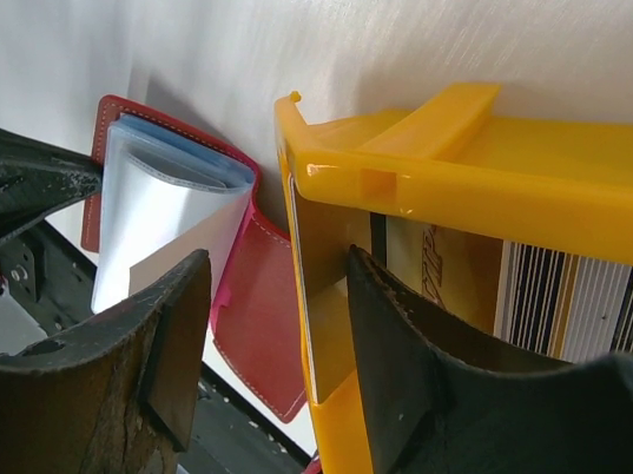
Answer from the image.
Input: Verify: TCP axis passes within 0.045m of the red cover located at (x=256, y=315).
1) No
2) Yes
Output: 1) No
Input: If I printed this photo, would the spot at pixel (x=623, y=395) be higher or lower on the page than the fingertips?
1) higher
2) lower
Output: 2) lower
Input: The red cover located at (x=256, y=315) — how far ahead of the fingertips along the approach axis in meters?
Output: 0.021m
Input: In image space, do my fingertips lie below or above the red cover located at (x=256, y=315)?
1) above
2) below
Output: 1) above
